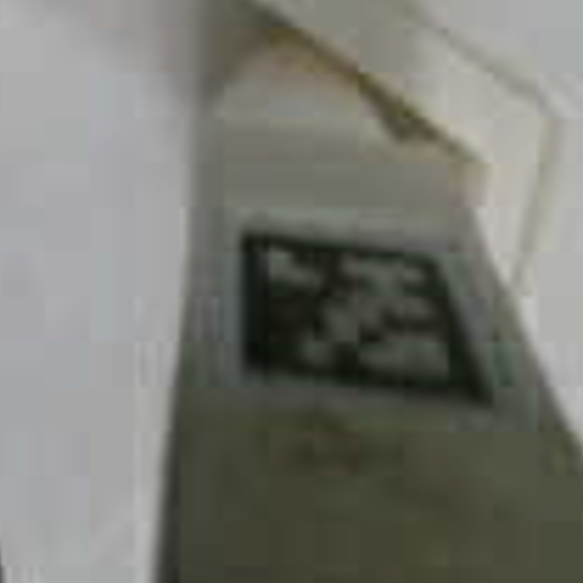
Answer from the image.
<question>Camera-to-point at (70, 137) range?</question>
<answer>14.1 centimetres from the camera.</answer>
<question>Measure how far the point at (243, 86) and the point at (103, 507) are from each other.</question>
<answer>roughly 4.8 centimetres</answer>
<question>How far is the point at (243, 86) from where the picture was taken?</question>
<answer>Estimated at 13.7 centimetres.</answer>
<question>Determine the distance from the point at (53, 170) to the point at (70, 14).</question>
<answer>Approximately 1.5 centimetres.</answer>
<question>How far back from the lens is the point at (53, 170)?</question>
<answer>Looks like 14.2 centimetres.</answer>
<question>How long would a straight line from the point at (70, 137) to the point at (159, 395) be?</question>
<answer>roughly 2.9 centimetres</answer>
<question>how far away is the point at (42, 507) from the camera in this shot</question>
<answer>It's 15.1 centimetres away.</answer>
